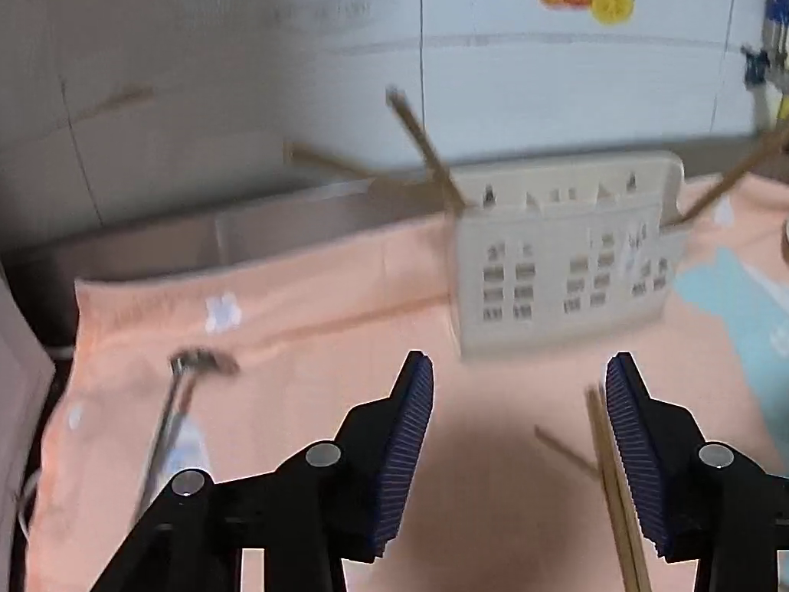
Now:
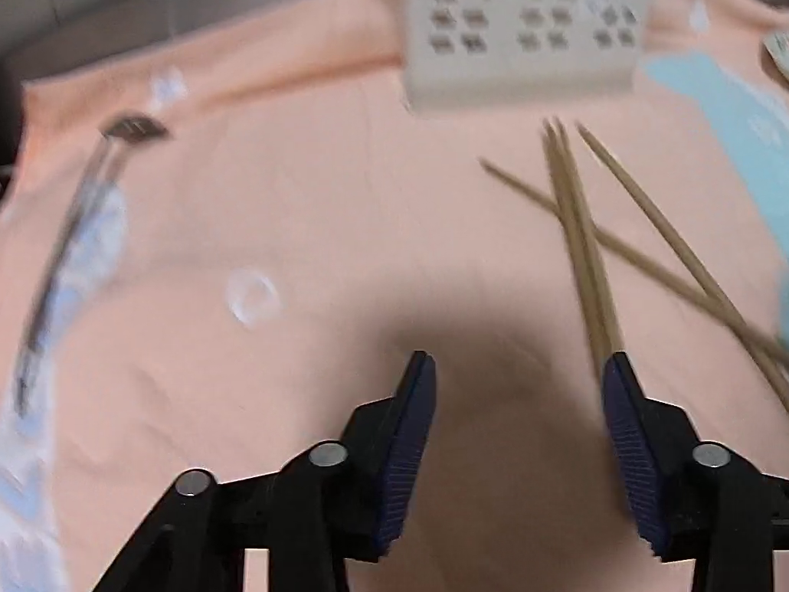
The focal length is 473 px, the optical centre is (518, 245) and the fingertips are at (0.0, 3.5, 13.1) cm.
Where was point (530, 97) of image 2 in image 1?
[573, 346]
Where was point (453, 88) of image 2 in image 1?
[503, 346]
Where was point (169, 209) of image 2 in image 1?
[248, 448]
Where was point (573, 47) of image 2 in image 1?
[611, 302]
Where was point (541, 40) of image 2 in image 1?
[583, 302]
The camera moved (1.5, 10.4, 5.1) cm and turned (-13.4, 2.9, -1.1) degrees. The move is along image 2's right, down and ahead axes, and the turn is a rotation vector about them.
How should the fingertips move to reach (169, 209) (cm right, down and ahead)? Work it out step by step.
Match in image 1: (248, 448)
Lens distortion: too large to triangulate
Depth by eye ≈ 23.9 cm
Right of the camera ≈ -22.1 cm
Down from the camera ≈ -2.3 cm
Offset = (right, down, depth) - fingertips = (-22.1, -2.3, 23.9) - (0.0, 3.5, 13.1) = (-22.1, -5.8, 10.8) cm
Between the fingers? no
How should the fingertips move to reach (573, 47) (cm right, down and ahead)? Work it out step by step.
Match in image 1: (611, 302)
Lens distortion: too large to triangulate
Depth by eye ≈ 32.6 cm
Right of the camera ≈ 4.0 cm
Down from the camera ≈ -14.6 cm
Offset = (right, down, depth) - fingertips = (4.0, -14.6, 32.6) - (0.0, 3.5, 13.1) = (4.0, -18.1, 19.5) cm
Between the fingers? no
